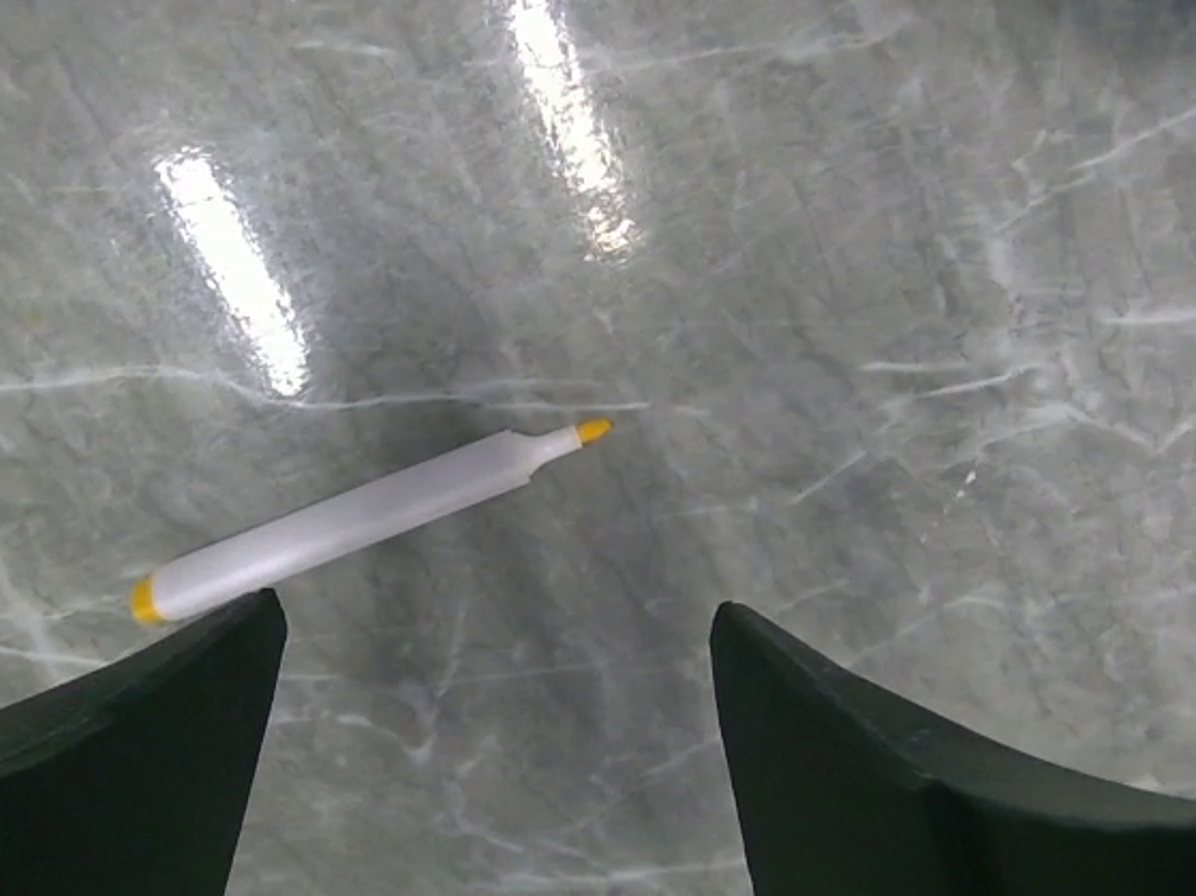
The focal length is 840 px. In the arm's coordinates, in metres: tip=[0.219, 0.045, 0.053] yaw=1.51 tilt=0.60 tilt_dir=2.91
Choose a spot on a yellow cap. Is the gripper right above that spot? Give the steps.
Yellow cap: at (140, 599)
Spot straight below the gripper: (483, 536)
Offset right in the image ≈ -0.076 m
Offset up in the image ≈ -0.011 m
Image right, in the arm's axes = (cos(yaw), sin(yaw)) = (cos(1.51), sin(1.51)) = (0.061, 0.998)
Image up, in the arm's axes = (-sin(yaw), cos(yaw)) = (-0.998, 0.061)
Move = offset right × image right + offset up × image up = -0.076 × (0.061, 0.998) + (-0.011) × (-0.998, 0.061) = (0.006, -0.077) m
Goal = tip + move = (0.219, 0.045) + (0.006, -0.077) = (0.225, -0.032) m
Length of the move = √(0.006² + (-0.077)²) = 0.077 m
Lined up (within 0.02 m)? 0.077 ≥ 0.02, so no
